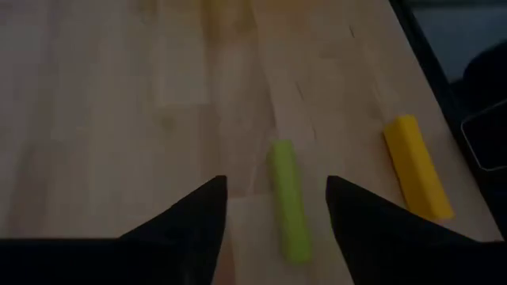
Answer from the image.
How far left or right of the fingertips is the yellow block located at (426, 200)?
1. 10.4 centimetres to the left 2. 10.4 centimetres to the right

2

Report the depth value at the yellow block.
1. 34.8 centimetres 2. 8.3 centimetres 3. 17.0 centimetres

3

